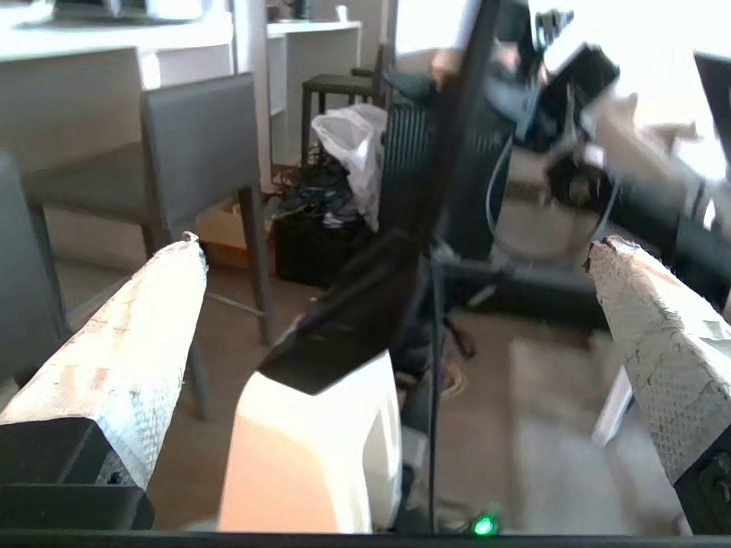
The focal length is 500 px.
viewer distance to the point at [517, 390]:
1.45 metres
depth of the point at [184, 186]:
0.97 metres
straight-line distance the point at [184, 186] to the point at [214, 119]:
0.16 metres
d(the point at [544, 433], the point at [339, 215]):
0.95 metres
